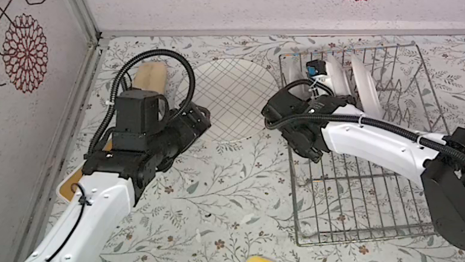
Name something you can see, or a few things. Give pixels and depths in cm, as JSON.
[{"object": "yellow wooden tray", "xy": [65, 188], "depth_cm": 89.2}, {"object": "tan oblong sponge block", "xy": [150, 76], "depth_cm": 108.9}]
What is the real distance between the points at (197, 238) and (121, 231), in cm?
15.1
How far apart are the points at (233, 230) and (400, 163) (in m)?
0.45
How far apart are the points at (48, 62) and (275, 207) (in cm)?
63.1
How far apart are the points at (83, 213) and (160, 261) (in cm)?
39.0
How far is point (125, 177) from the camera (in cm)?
57.7
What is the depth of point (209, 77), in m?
1.14
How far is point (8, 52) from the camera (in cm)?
90.9
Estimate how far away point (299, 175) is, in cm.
97.0
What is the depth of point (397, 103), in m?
1.06
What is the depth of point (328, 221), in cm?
89.1
